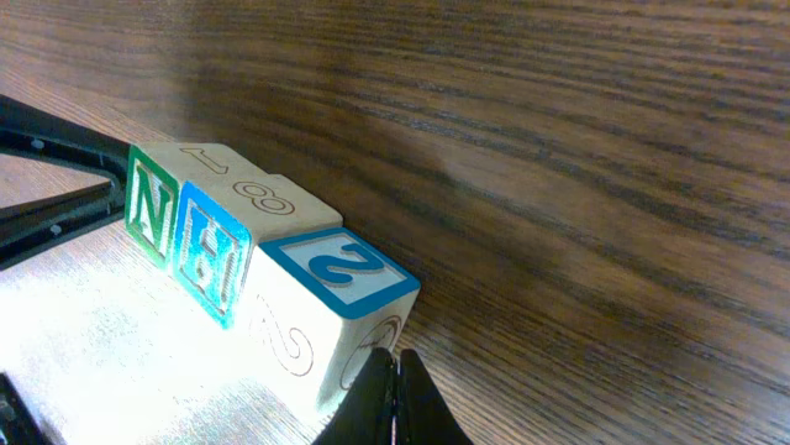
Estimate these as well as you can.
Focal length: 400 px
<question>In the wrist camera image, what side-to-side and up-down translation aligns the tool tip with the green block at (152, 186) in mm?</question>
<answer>67 millimetres left; 34 millimetres up</answer>
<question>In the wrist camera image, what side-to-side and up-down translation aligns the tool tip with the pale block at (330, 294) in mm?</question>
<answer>12 millimetres left; 23 millimetres up</answer>
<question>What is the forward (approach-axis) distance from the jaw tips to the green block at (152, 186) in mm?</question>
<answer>32 millimetres</answer>
